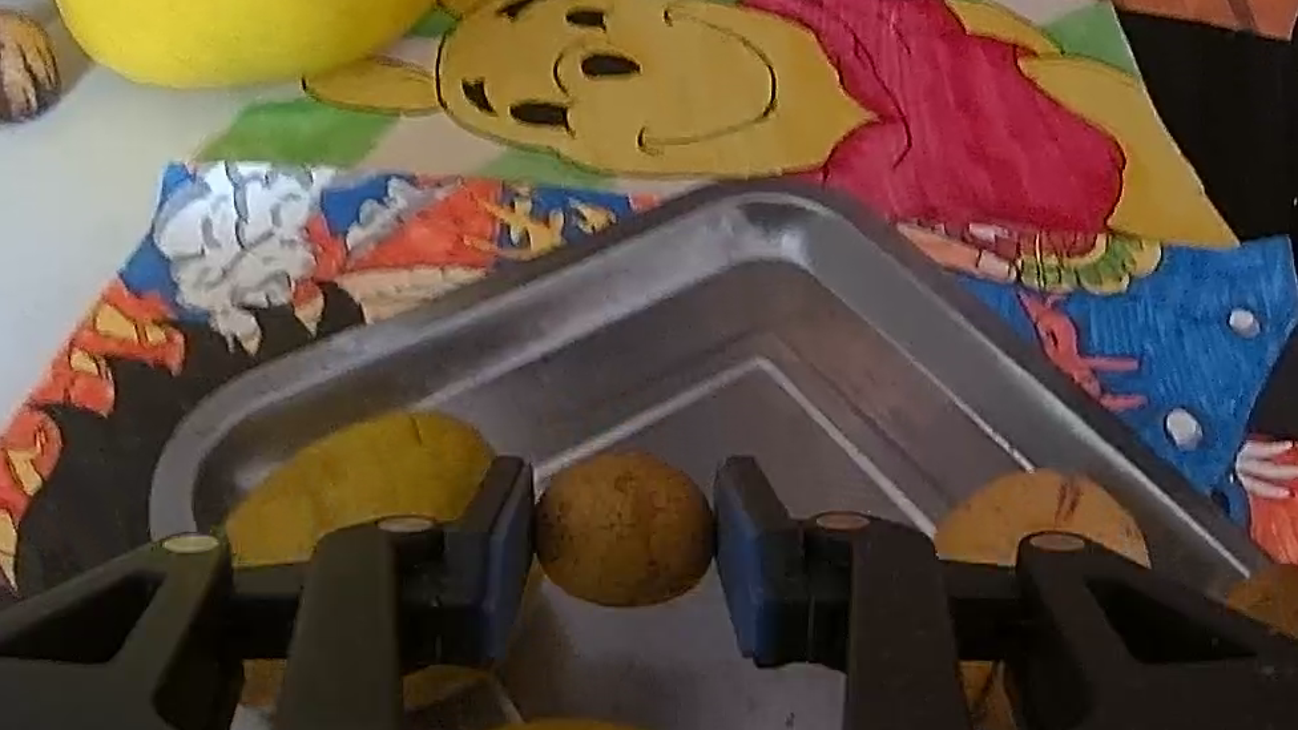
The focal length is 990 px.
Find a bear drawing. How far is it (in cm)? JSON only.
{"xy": [669, 92], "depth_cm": 38.3}
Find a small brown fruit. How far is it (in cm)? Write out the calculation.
Location: (623, 527)
Edge pixels: (626, 451), (626, 608)
Apparent span = 608 - 451 = 157 px
Physical span ~ 2.4 cm
Depth = focal length * physical span / apparent span = 990 * 2.4 / 157 = 15.1 cm
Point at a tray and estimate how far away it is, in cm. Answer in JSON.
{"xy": [749, 278], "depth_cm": 27.3}
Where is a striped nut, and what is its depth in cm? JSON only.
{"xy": [0, 68], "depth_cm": 32.5}
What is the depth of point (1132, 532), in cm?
15.7
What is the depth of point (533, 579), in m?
0.199
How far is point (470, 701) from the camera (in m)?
0.178
